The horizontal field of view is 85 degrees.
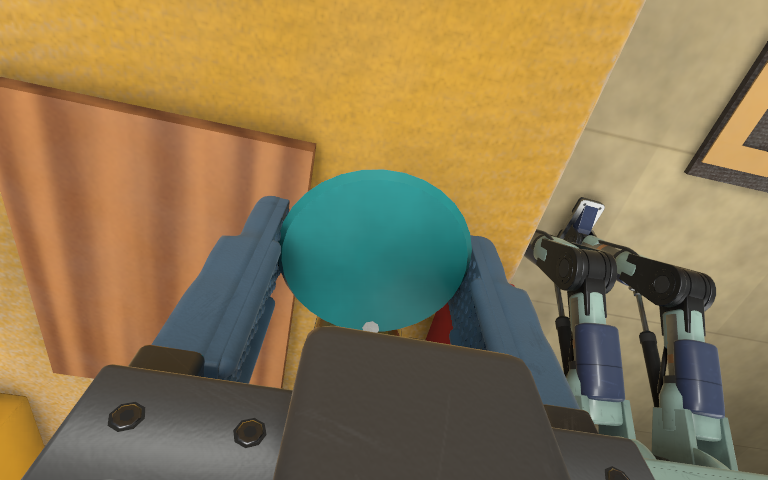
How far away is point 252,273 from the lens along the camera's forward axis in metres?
0.109

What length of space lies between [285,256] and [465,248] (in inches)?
2.33

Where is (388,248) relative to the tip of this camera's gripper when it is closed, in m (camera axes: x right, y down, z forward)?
(0.006, 0.000, -0.023)

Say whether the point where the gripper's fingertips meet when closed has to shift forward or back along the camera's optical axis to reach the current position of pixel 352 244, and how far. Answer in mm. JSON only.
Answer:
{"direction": "back", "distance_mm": 24}

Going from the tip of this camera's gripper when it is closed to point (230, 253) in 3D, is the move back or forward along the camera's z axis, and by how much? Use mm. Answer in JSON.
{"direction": "back", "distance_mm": 45}

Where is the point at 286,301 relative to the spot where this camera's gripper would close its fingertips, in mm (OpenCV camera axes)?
(-80, 50, 203)

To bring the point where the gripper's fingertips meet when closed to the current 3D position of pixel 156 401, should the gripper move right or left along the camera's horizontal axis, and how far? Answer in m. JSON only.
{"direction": "left", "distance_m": 0.031}

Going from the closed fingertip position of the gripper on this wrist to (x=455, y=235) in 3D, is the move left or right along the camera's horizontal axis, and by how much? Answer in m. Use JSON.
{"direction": "right", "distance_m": 0.027}

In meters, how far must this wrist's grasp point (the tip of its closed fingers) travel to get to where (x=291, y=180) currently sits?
0.163

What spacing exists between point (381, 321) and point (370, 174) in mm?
58

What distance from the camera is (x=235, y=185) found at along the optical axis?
0.304 m

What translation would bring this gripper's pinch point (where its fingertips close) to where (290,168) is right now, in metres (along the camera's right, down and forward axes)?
(-0.062, -0.054, 0.138)

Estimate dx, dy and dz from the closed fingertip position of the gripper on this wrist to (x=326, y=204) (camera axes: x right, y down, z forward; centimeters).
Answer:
(-1.3, -1.4, -3.1)

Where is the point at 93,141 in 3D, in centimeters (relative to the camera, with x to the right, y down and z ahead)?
(-19.9, -6.8, 28.6)

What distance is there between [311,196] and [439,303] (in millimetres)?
60

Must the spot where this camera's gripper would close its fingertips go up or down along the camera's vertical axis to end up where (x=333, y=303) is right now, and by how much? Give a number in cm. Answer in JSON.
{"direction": "down", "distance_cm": 1.9}

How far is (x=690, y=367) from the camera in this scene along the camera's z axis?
709 millimetres

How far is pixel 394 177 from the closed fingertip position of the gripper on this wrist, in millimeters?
41

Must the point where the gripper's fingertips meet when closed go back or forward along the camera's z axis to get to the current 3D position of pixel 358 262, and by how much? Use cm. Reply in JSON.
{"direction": "back", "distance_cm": 2.1}

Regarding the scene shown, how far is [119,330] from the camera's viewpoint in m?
0.380
